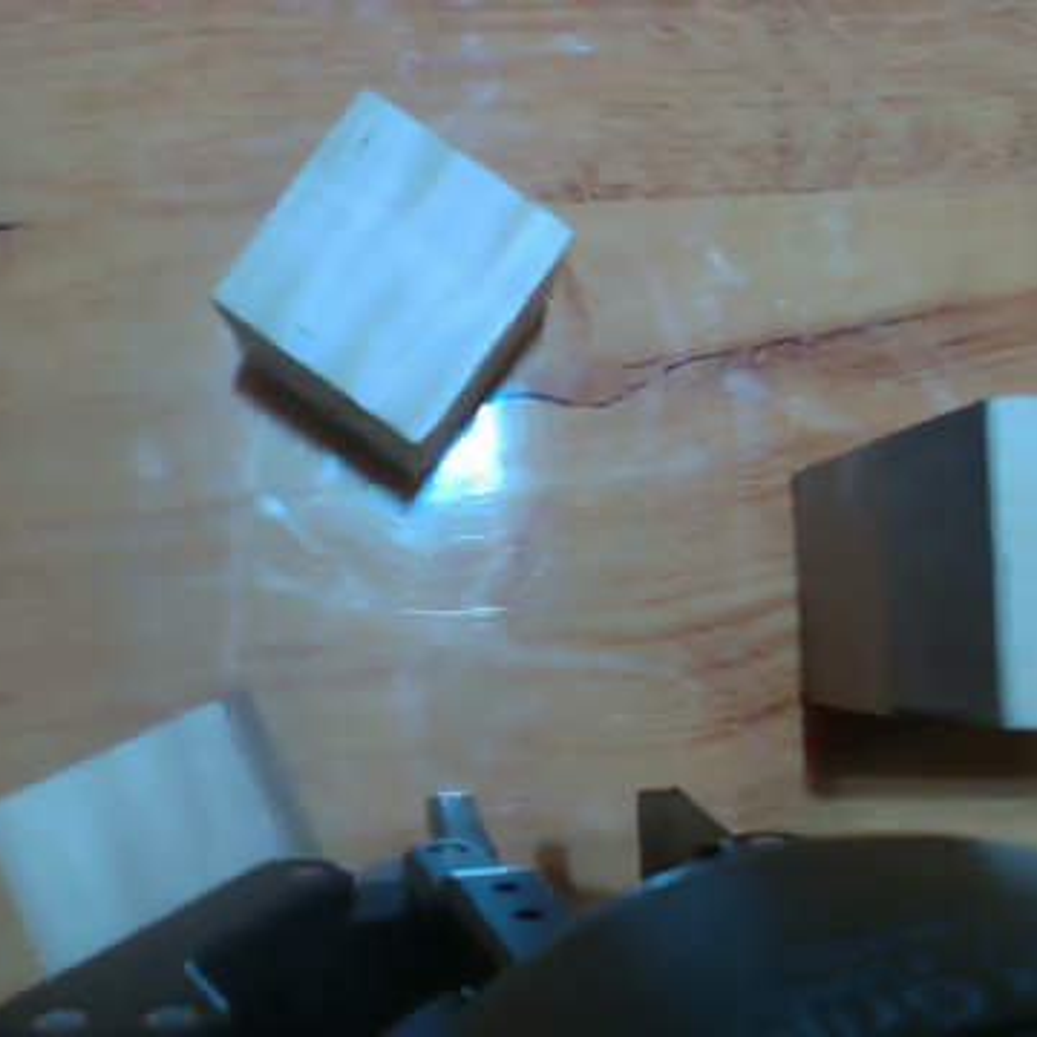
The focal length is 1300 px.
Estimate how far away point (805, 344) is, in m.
0.34
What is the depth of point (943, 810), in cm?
33.5
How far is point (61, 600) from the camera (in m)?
0.35
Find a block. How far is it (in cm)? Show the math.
Location: (1024, 531)
Edges: (1018, 398), (1018, 727)
Apparent size = 727 - 398 = 329 px
True size ≈ 5.6 cm
Distance = focal length · true size / apparent size = 1300 · 5.6 / 329 = 22.1 cm
